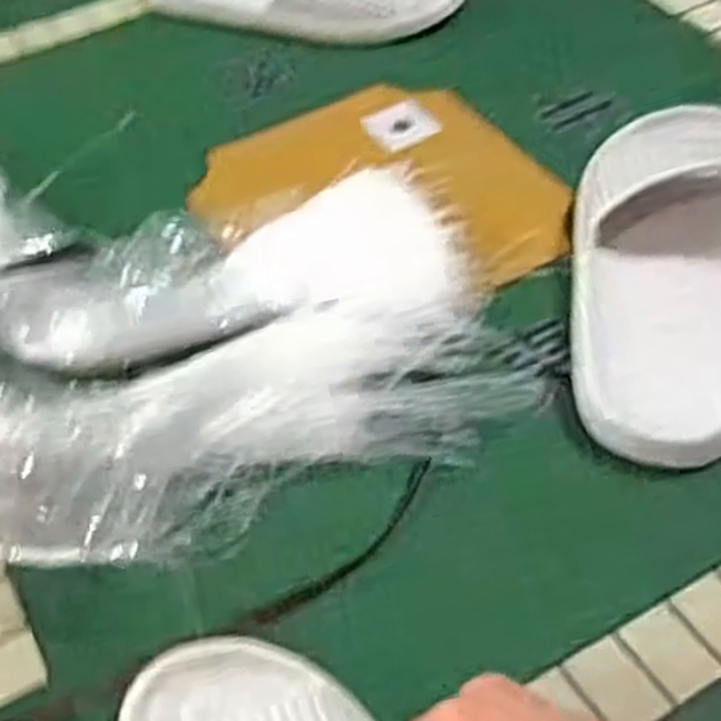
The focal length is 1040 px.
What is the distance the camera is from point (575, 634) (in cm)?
53.7

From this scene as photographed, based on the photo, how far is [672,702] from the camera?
0.48 m

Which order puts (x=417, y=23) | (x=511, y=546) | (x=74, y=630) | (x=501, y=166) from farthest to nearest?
(x=417, y=23) > (x=501, y=166) > (x=511, y=546) > (x=74, y=630)

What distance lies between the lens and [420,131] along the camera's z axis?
74.6 centimetres

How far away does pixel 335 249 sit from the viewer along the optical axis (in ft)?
2.00

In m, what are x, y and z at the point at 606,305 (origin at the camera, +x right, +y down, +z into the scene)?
(0.139, -0.032, 0.611)

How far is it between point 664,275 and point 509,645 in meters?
0.23

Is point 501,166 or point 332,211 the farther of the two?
point 501,166

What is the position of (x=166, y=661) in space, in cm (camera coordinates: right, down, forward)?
(-8.6, 13.2, 46.3)

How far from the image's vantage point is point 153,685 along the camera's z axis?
0.46 metres

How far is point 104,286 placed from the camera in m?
0.59

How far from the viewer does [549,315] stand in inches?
24.63

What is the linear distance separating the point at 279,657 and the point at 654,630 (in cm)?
17.4

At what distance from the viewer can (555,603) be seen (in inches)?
21.18

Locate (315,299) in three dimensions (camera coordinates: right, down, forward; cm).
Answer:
(-2.6, -3.5, 59.2)

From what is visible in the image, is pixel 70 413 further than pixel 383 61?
No

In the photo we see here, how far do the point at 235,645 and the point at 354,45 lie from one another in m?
0.52

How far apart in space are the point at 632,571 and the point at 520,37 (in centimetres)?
44.2

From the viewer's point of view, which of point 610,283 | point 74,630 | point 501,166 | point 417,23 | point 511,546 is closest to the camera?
point 74,630

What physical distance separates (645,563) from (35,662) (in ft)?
1.00

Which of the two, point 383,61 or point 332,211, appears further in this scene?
point 383,61

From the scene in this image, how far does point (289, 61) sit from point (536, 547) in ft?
1.48

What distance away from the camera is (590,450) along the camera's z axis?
1.875ft
